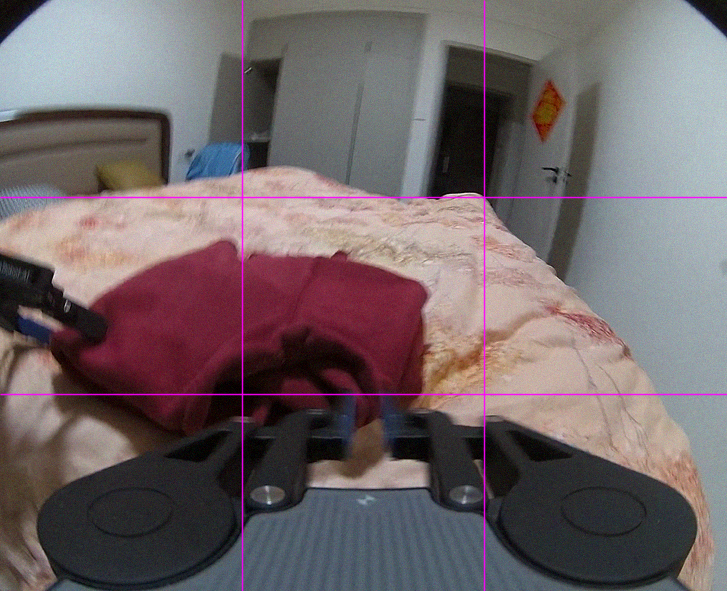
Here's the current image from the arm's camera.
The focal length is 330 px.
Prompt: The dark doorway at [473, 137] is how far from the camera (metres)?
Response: 3.87

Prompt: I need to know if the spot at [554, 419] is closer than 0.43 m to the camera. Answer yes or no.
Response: Yes

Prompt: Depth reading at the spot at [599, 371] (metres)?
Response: 0.27

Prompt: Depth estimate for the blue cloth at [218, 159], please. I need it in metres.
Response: 2.47

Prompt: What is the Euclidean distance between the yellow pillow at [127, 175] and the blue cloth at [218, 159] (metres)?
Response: 1.12

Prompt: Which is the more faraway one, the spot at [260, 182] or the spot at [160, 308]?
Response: spot at [260, 182]

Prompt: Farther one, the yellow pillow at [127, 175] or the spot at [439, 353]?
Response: yellow pillow at [127, 175]

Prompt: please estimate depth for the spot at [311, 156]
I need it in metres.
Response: 2.82

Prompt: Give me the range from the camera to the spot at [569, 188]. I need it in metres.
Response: 2.25

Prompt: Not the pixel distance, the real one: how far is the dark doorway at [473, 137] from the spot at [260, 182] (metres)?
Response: 3.47

